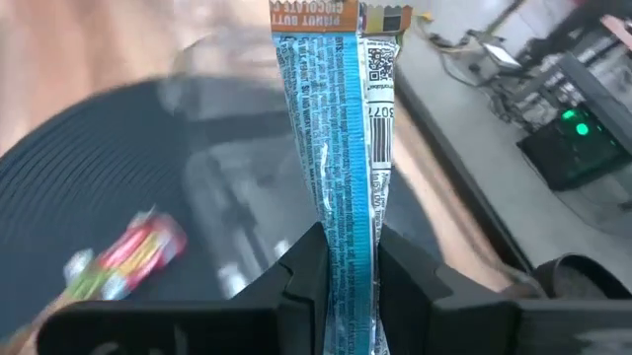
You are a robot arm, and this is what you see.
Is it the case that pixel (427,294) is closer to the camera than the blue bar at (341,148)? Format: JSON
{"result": true}
